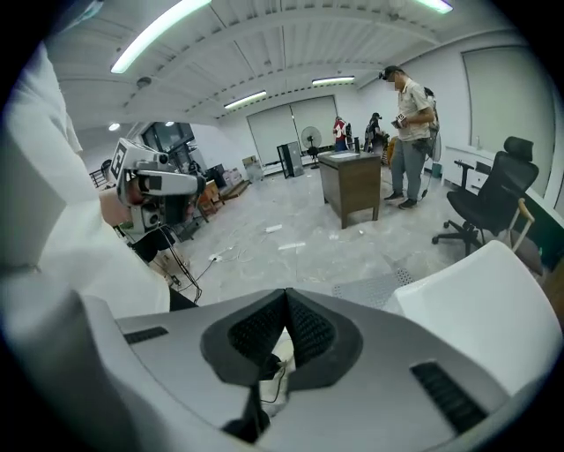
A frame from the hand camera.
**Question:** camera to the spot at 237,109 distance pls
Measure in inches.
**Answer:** Around 148.8 in.

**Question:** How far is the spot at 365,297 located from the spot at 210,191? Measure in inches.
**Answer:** Around 141.6 in.

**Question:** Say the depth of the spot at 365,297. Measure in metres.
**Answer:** Around 0.781 m.

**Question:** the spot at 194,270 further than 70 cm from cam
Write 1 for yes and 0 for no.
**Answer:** 1

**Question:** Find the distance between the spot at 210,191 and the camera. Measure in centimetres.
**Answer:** Around 306.3 cm.

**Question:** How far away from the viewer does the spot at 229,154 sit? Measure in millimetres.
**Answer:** Around 4851 mm.

